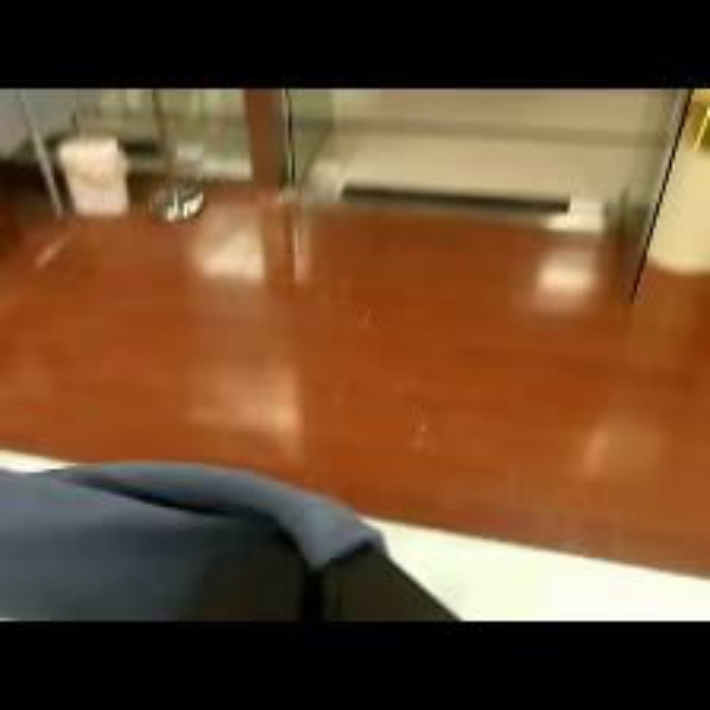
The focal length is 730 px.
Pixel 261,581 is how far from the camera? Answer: About 14.7 centimeters
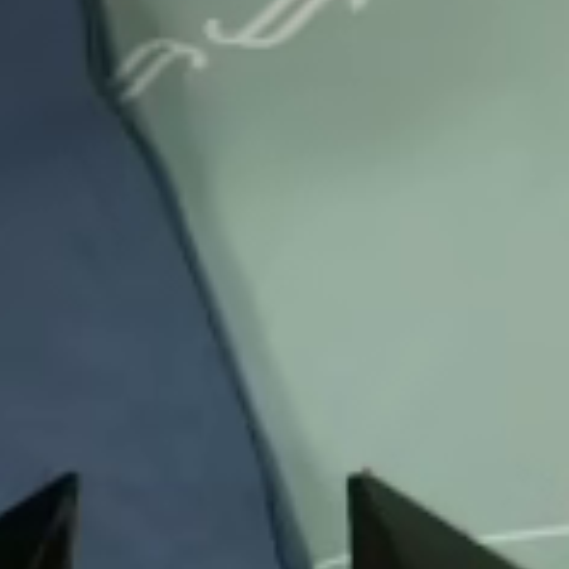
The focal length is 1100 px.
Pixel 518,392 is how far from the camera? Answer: About 23.9 centimeters
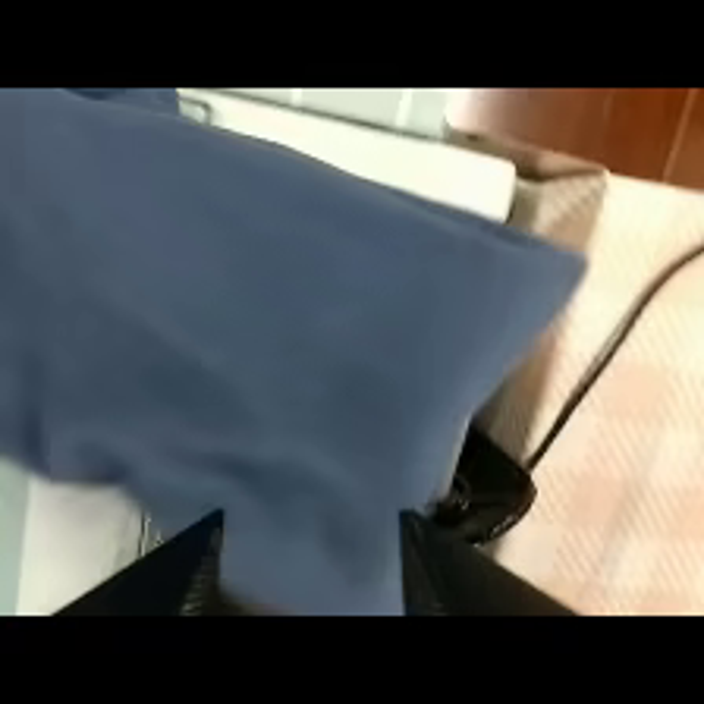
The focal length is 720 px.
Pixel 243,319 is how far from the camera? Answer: About 35.5 centimeters
